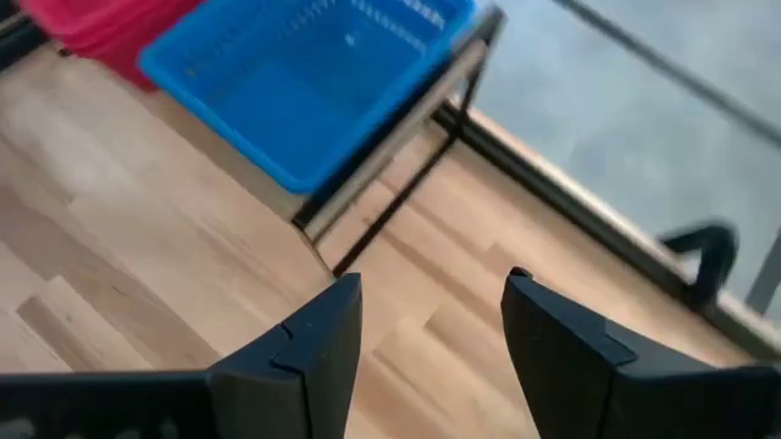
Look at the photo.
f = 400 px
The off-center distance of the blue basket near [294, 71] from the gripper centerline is 3.4 inches left.
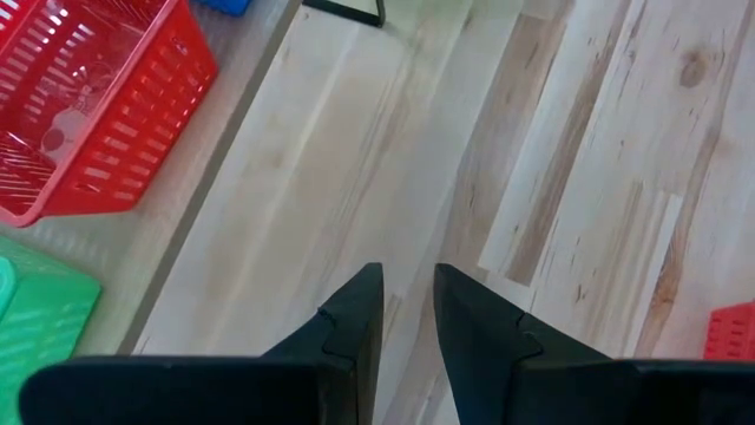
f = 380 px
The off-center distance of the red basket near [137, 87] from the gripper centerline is 4.2 inches left.
